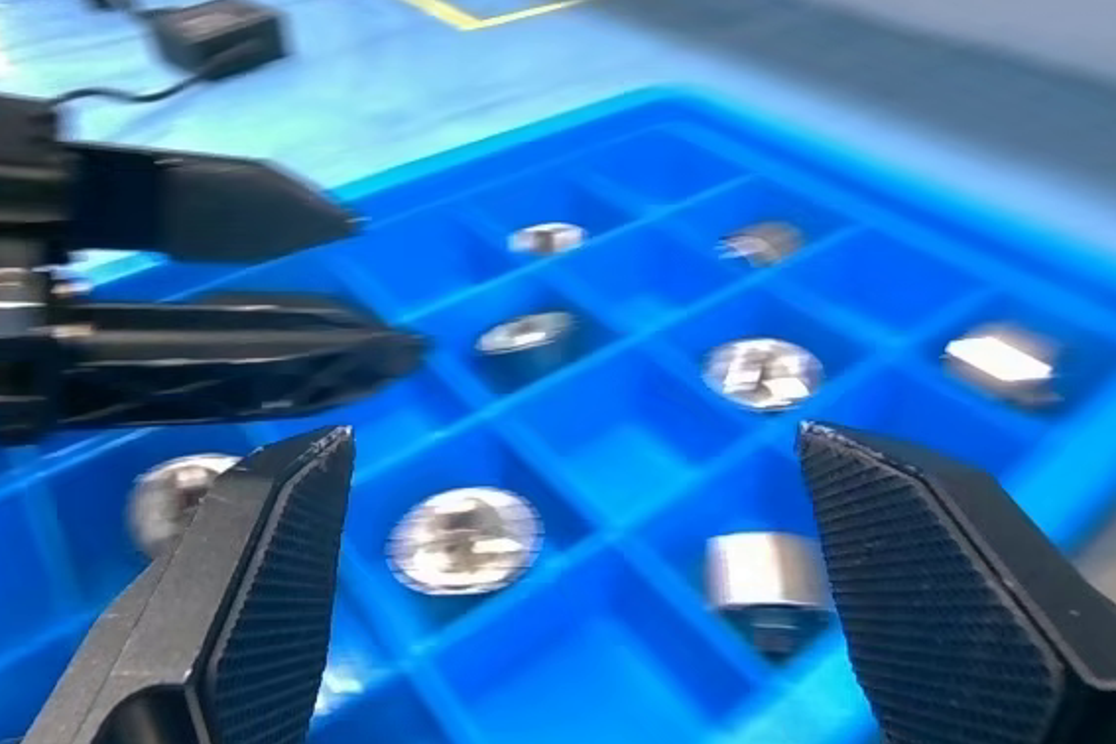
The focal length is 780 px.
(1) open gripper how much for the object at [461, 538]? No need to be exact. Say it as you would aloud.
Solution: Forty millimetres
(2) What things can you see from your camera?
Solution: I can see a blue compartment tray, several shiny metal parts, black gripper fingers, and a dark box-shaped object with a cable.
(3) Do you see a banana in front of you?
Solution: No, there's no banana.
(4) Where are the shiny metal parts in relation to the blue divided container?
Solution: The shiny metal parts are in the compartments of the blue container.
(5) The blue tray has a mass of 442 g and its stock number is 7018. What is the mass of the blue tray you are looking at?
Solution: 442 g
